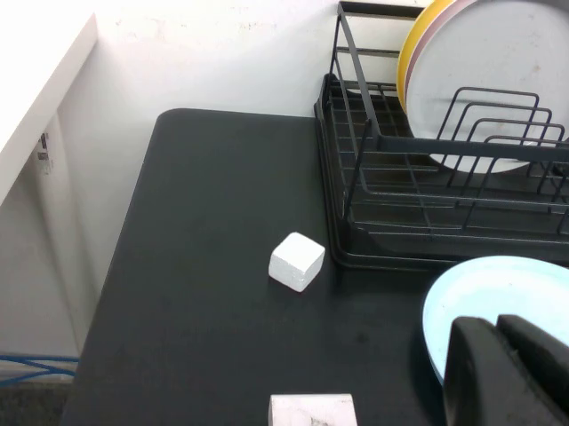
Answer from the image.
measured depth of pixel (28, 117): 50.3 cm.
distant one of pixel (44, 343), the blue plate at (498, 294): Pixel (44, 343).
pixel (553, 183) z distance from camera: 59.5 cm.
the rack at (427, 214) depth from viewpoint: 51.8 cm.
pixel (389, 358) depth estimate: 41.4 cm.
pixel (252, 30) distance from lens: 65.8 cm.
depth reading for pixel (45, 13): 65.6 cm.
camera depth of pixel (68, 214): 79.5 cm.
